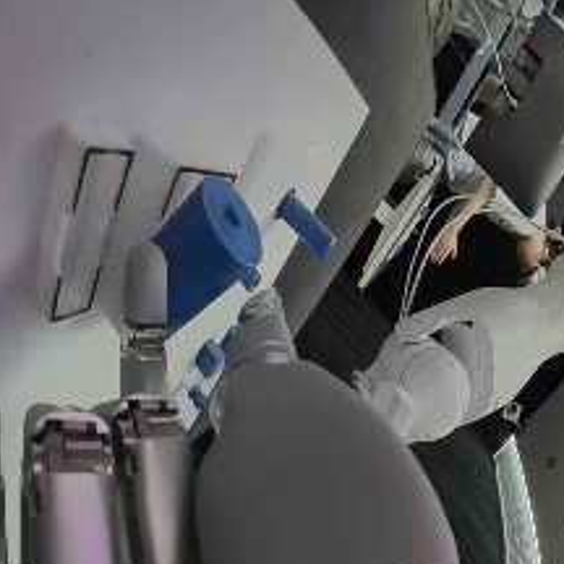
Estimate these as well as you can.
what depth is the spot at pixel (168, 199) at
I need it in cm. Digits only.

12.4

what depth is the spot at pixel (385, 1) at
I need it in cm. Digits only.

23.2

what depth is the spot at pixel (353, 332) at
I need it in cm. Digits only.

213.6

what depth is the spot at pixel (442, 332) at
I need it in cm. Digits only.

38.8

